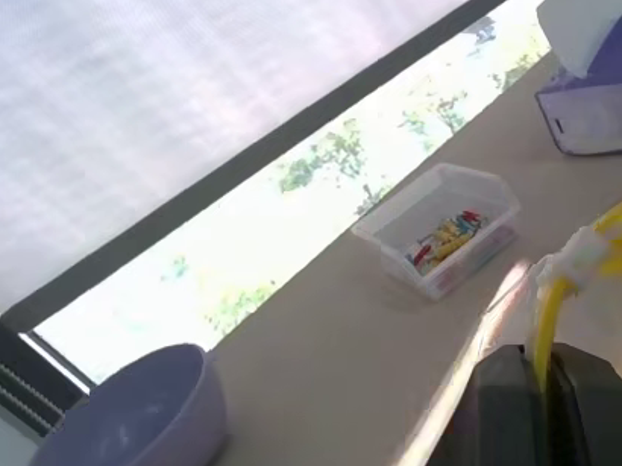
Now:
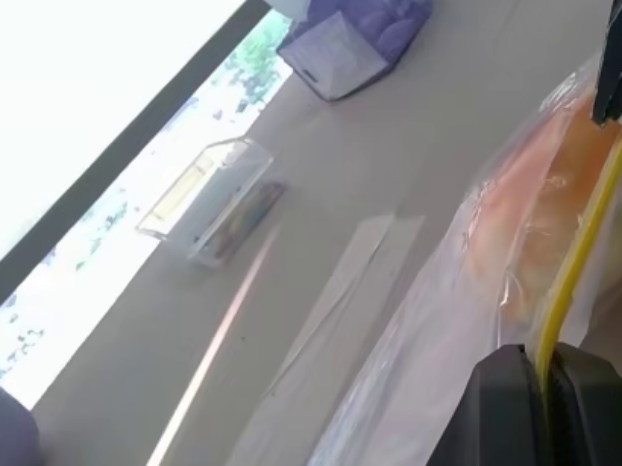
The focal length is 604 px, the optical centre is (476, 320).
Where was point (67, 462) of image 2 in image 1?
[253, 450]
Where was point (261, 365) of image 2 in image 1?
hidden
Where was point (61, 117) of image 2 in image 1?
[272, 77]
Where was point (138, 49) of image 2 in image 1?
[357, 29]
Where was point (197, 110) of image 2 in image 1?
[390, 99]
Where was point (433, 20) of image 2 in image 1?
out of view
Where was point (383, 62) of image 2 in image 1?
out of view
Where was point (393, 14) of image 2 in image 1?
out of view
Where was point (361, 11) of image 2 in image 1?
out of view
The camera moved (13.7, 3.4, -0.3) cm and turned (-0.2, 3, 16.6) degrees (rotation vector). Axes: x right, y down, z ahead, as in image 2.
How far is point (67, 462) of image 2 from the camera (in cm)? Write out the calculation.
Match in image 1: (253, 450)
Lens distortion: small
With the camera's turn undone = (253, 450) rotated by (0.2, -3, -16.6) degrees = (264, 514)
Shift in x = 264 - 67 = 197 px
Pixels from centre = 264 - 476 = -212 px
Depth = (focal length · move right - pixels from centre · move ahead) / shift = (604 · 13.7 - (-212) · (-0.3)) / 197 = (8274.8 - 63.6) / 197 = 8211.2 / 197 = 41.7 cm
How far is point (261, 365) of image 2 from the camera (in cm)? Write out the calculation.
Match in image 1: hidden, so can't triangulate
Depth by eye ≈ 31.8 cm
